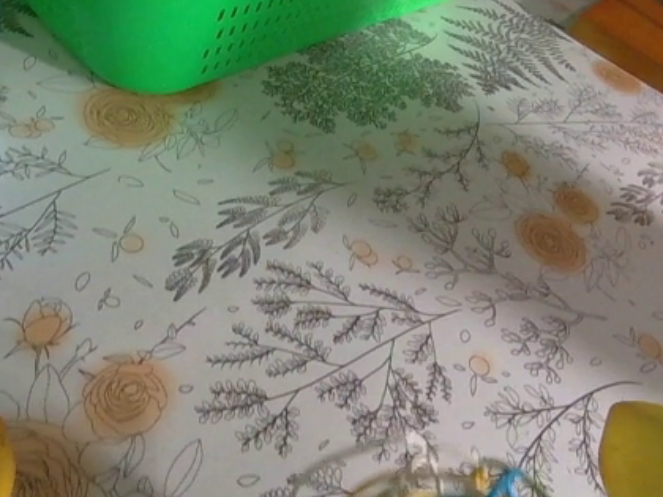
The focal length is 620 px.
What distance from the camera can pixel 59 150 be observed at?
258mm

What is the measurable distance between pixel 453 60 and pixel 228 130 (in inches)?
7.29

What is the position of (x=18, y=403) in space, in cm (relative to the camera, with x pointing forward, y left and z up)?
(19.0, 9.9, -4.9)

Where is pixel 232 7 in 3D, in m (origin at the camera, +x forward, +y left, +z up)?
(0.261, 0.043, 0.105)

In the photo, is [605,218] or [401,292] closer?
[401,292]

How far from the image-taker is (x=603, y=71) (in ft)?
1.526

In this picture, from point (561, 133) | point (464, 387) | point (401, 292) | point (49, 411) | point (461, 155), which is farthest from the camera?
point (561, 133)

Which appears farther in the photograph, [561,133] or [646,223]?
[561,133]

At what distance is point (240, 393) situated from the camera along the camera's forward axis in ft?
0.709

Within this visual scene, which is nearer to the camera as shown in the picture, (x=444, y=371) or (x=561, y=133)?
(x=444, y=371)

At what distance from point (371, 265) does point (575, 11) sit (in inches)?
14.93

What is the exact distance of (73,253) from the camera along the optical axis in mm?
229

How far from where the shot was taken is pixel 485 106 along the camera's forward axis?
384 mm

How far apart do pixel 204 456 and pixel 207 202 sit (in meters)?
0.110

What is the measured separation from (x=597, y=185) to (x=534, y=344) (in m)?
0.139

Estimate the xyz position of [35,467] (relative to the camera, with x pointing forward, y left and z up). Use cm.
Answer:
(18.0, 8.8, -6.5)

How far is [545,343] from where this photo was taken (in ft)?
0.902

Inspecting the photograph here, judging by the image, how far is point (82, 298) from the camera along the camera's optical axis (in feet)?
0.718

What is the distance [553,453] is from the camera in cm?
24.1

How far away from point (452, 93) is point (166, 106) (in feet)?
0.591

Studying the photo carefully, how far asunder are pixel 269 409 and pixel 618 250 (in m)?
0.215

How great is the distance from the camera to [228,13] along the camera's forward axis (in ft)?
0.857

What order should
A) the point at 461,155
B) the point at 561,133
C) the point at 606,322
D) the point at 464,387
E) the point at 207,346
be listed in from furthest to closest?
the point at 561,133 > the point at 461,155 > the point at 606,322 > the point at 464,387 > the point at 207,346
